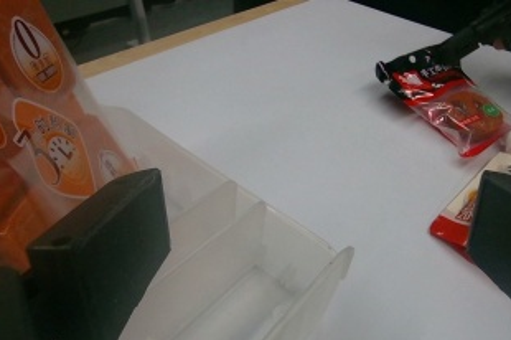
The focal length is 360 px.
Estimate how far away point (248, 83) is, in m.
0.41
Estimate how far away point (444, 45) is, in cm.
40.2
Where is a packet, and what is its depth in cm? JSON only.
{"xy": [434, 86], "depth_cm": 39.4}
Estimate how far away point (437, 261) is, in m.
0.26
